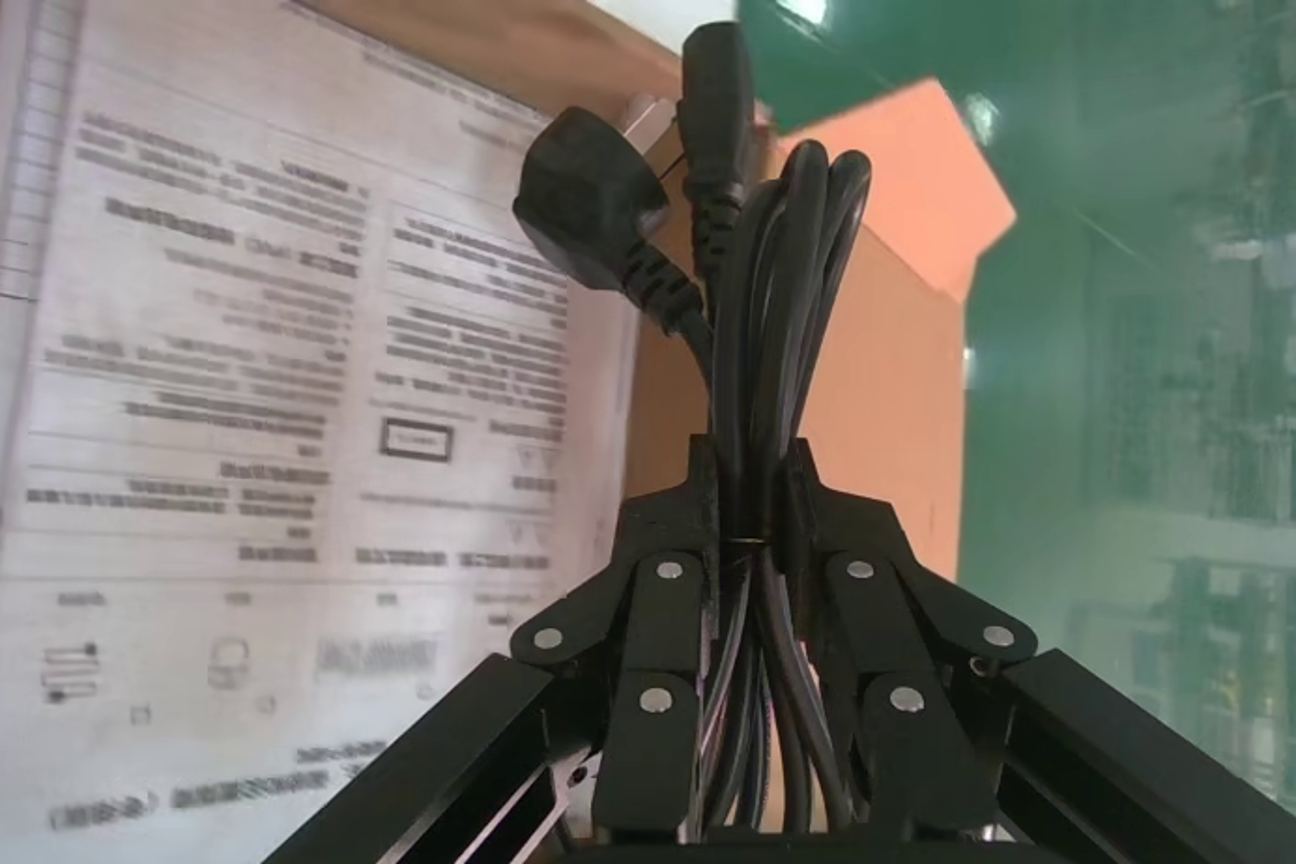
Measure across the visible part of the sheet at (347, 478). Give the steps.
True span: about 14.9 cm
Edges: (12, 434), (602, 513)
Span in pixels = sqrt((602 - 12)^2 + (513 - 434)^2) = 595 px
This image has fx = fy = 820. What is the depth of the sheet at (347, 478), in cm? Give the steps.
Distance = focal length * true span / span in pixels = 820 * 14.9 / 595 = 20.5 cm
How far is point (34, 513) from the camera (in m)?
0.163
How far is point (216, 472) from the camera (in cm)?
18.7
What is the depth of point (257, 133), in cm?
19.1
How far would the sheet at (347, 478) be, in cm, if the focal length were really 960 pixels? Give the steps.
Distance = focal length * true span / span in pixels = 960 * 14.9 / 595 = 24.0 cm
